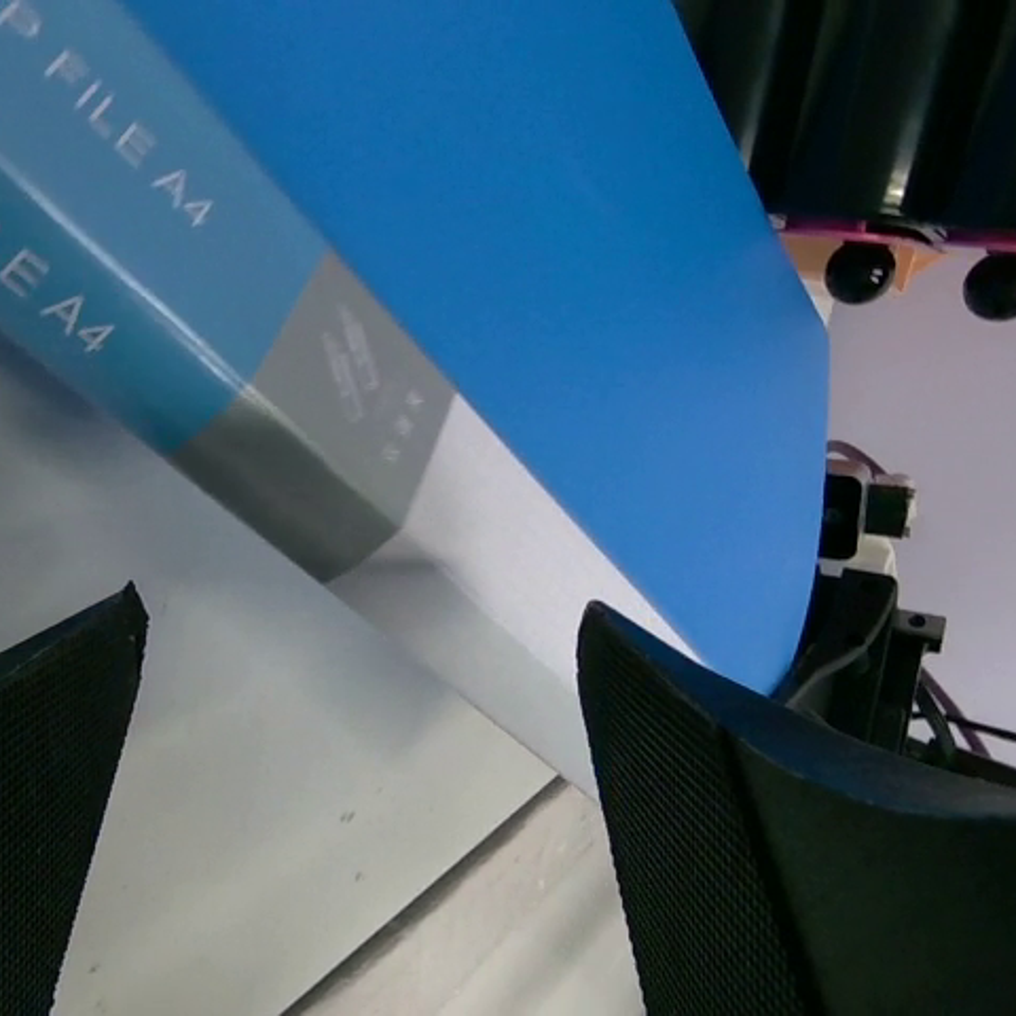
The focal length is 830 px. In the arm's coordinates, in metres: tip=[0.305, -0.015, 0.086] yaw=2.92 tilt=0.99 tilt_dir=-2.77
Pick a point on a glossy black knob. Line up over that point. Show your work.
Glossy black knob: pixel (1006, 286)
Spot straight below the gripper: (99, 503)
Error right in the picture ~ 0.352 m
Error up in the picture ~ 0.030 m
Picture right, in the arm's axes = (cos(yaw), sin(yaw)) = (cos(2.92), sin(2.92)) = (-0.976, 0.220)
Picture up, in the arm's axes = (-sin(yaw), cos(yaw)) = (-0.220, -0.976)
Move = error right * picture right + error up * picture up = 0.352 * (-0.976, 0.220) + 0.030 * (-0.220, -0.976) = (-0.350, 0.048) m
Target = tip + move = (0.305, -0.015) + (-0.350, 0.048) = (-0.045, 0.033) m
Distance to move = sqrt((-0.350)**2 + 0.048**2) = 0.353 m
Lined up before moving (within 0.02 m)? 0.353 >= 0.02, so no
